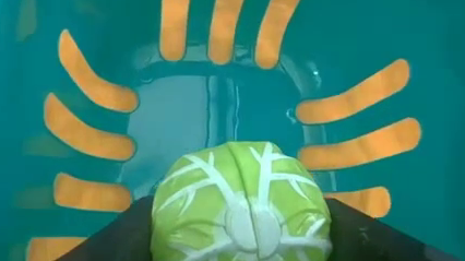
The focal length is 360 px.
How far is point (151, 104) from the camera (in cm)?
18.6
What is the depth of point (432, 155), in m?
0.141
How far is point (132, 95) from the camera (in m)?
0.183
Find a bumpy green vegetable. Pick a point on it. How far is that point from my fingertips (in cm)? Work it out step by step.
Where the fingertips would meet: at (233, 218), depth: about 10.9 cm
Bumpy green vegetable: at (241, 216), depth: about 8.3 cm
Ahead = object depth - fingertip depth = 8.3 - 10.9 = -2.6 cm
Right of the fingertips: about 0.0 cm
Down from the fingertips: about -0.5 cm
Distance = sqrt(ahead^2 + right^2 + down^2) = sqrt((-2.6)^2 + 0.0^2 + (-0.5)^2) = 2.6 cm
